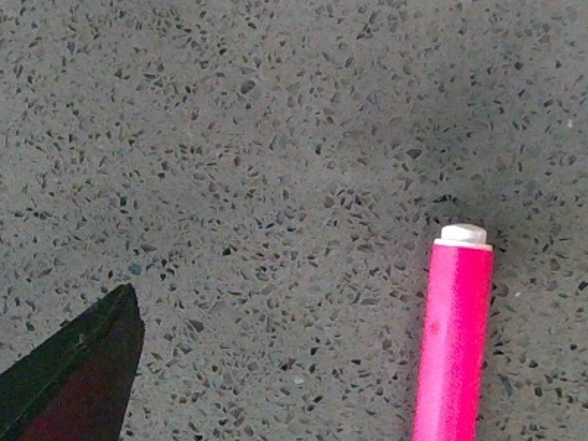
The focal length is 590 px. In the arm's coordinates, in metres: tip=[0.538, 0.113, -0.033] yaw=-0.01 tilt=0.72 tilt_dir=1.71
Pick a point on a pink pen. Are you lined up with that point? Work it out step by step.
Pink pen: pixel (453, 387)
Where the gripper would land if lowered vertically: (377, 297)
Offset right in the image ~ 0.019 m
Offset up in the image ~ -0.022 m
Image right, in the arm's axes = (cos(yaw), sin(yaw)) = (cos(-0.01), sin(-0.01)) = (1.000, -0.010)
Image up, in the arm's axes = (-sin(yaw), cos(yaw)) = (0.010, 1.000)
Move = offset right * image right + offset up * image up = 0.019 * (1.000, -0.010) + (-0.022) * (0.010, 1.000) = (0.019, -0.022) m
New position = tip + move = (0.538, 0.113) + (0.019, -0.022) = (0.557, 0.091) m
Distance to move = sqrt(0.019**2 + (-0.022)**2) = 0.029 m
Lined up (within 0.02 m)? 0.029 >= 0.02, so no
